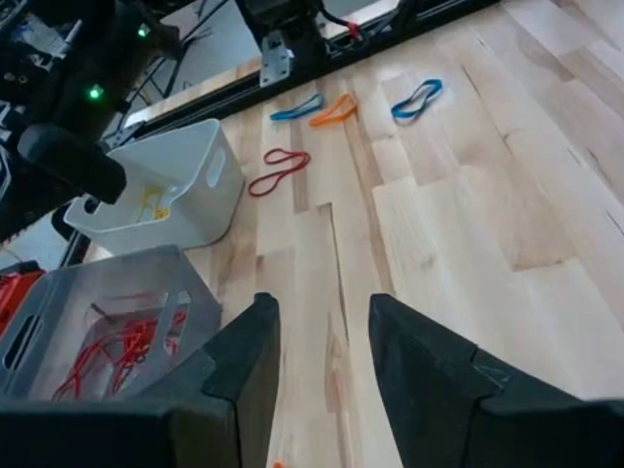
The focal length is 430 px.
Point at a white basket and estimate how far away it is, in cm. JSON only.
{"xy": [172, 208], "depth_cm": 44.3}
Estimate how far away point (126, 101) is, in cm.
34.0
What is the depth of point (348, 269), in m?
0.387
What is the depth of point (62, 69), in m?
0.301
